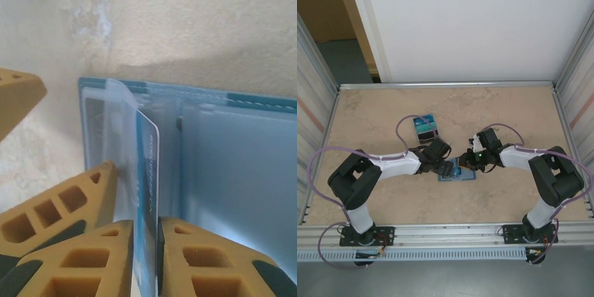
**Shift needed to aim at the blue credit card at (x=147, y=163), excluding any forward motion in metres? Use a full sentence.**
The gripper is lined up with the blue credit card at (x=147, y=163) once it moves 0.000 metres to the left and 0.015 metres up.

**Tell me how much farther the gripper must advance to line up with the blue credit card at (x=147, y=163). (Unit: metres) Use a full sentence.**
The gripper's remaining advance to be level with the blue credit card at (x=147, y=163) is 0.020 metres.

